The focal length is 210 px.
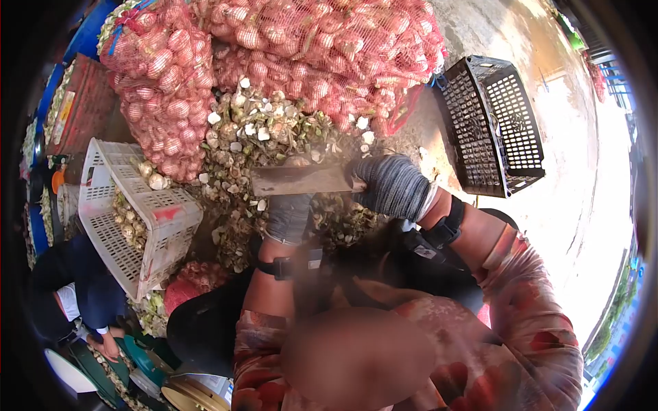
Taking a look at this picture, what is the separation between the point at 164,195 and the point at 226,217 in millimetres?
231

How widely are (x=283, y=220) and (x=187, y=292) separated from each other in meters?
0.53

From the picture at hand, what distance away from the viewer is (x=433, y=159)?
25.24 inches

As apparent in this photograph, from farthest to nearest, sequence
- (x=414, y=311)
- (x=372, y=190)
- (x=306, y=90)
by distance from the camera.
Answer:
(x=306, y=90)
(x=372, y=190)
(x=414, y=311)

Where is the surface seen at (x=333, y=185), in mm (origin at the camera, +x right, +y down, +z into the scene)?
(4, -31, 280)

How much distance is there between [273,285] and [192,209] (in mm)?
514

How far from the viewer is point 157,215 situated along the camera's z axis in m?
0.41

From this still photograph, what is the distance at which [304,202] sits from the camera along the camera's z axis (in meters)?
0.30

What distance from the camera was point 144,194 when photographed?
447mm

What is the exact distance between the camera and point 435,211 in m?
0.26

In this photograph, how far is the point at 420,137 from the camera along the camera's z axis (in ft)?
2.08

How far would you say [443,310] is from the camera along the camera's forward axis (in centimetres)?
21.3

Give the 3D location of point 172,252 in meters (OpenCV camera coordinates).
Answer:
(-0.536, 0.145, 0.556)

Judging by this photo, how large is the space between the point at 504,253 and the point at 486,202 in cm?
58.5

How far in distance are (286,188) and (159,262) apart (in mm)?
581

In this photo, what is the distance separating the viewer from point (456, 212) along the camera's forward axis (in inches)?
9.64

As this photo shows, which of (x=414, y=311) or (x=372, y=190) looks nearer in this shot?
(x=414, y=311)

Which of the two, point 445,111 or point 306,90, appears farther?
point 445,111

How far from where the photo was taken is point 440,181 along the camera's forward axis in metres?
0.65

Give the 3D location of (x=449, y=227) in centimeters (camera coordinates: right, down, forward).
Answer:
(15.7, 2.3, 24.5)

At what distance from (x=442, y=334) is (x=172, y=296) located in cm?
70.4

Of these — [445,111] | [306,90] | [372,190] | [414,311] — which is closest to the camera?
[414,311]
